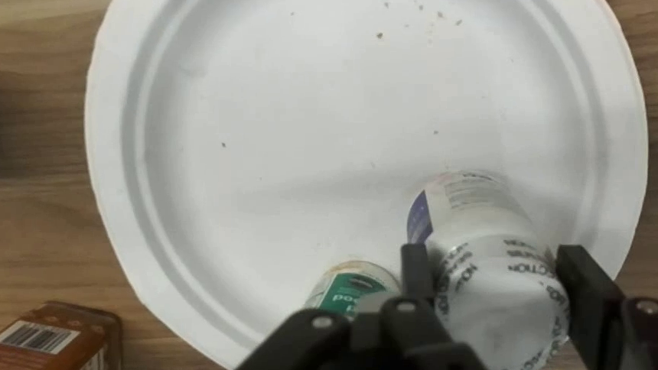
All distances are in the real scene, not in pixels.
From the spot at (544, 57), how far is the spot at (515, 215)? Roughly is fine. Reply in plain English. Going straight from the spot at (544, 57) to the spot at (515, 215) covers 70mm.
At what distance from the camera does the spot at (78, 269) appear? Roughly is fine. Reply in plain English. The estimated depth of the spot at (78, 269) from the camera is 285mm.
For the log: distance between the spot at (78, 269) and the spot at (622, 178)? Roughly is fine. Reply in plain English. Measured point to point, the spot at (78, 269) and the spot at (622, 178) are 249mm apart.
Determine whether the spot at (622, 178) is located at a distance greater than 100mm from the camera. yep
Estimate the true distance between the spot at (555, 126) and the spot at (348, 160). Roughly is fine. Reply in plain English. The distance of the spot at (555, 126) from the spot at (348, 160) is about 85mm.
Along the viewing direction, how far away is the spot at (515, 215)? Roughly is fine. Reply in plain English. The range from the camera to the spot at (515, 215) is 166mm.
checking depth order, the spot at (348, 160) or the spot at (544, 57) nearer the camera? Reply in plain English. Depth-wise, of the spot at (348, 160) and the spot at (544, 57), the nearer is the spot at (544, 57).
